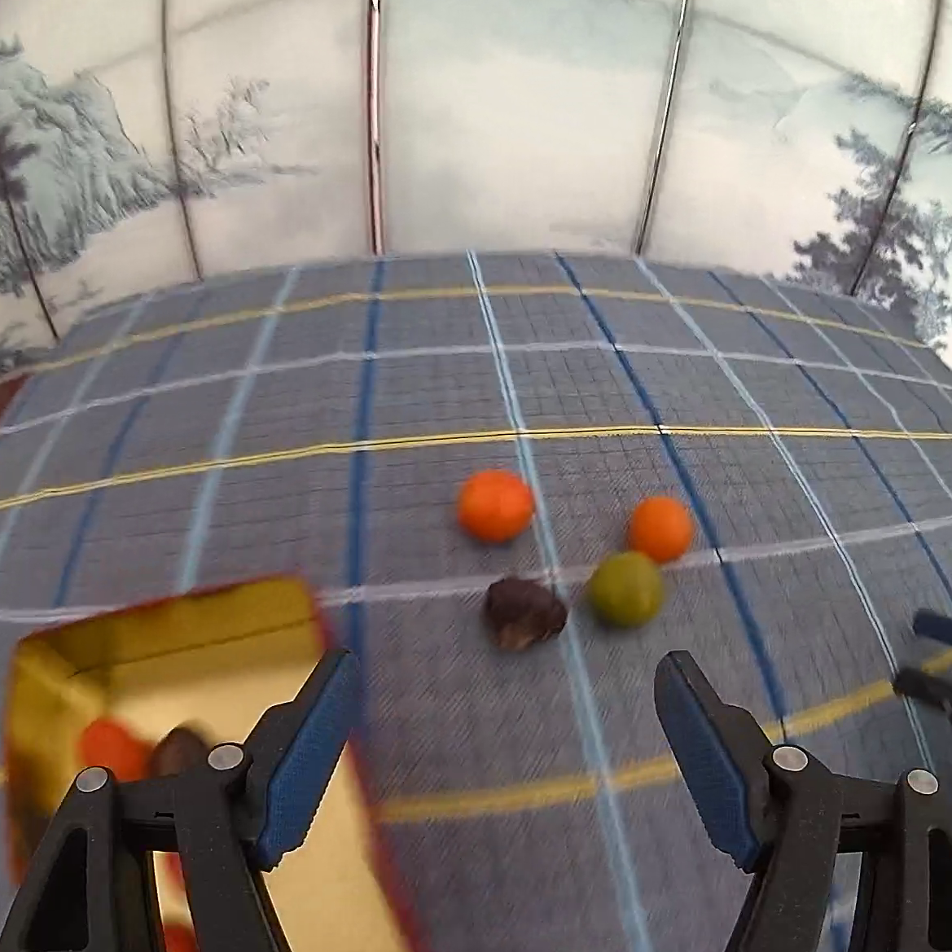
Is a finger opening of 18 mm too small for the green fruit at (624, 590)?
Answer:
yes
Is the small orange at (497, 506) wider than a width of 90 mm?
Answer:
no
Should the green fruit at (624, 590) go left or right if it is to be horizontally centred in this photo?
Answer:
left
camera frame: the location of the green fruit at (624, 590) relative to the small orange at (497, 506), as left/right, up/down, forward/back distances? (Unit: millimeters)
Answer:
right 60; down 40; back 27
